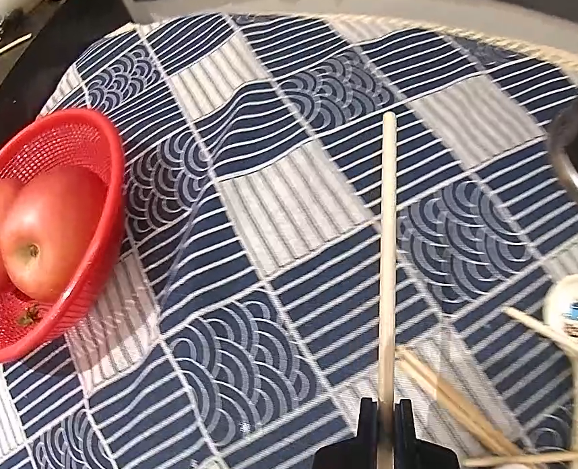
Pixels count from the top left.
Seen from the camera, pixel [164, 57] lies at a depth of 14.5 in.
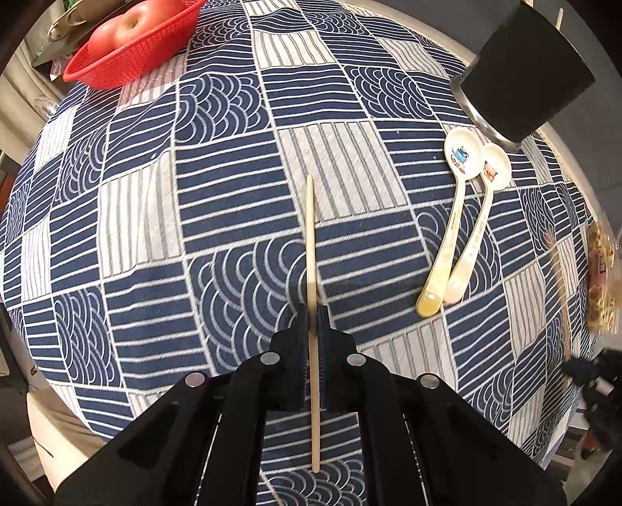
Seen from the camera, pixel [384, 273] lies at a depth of 5.4 in.
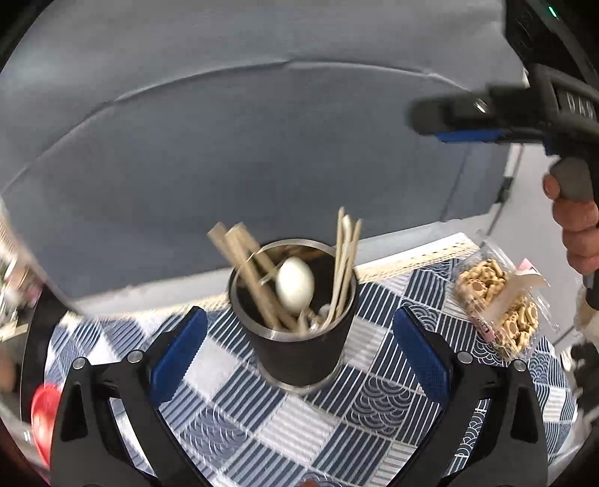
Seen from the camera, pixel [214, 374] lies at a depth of 10.1 in.
